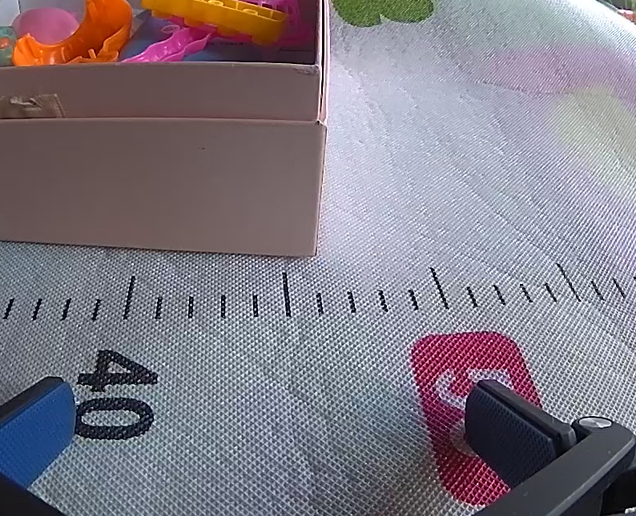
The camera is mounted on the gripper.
Q: At which pixel can you see the yellow block, and how far away, in cm?
A: [214, 12], 23.3 centimeters
Q: Depth estimate for the spot at [370, 385], please. (in cm)
A: 16.3 centimeters
Q: How far from the camera would you say the spot at [604, 298] is? (in cm)
A: 19.5 centimeters
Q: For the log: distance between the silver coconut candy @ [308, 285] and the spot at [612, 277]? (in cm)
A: Silver coconut candy not found
Q: Locate the mat with one point.
A: [542, 200]
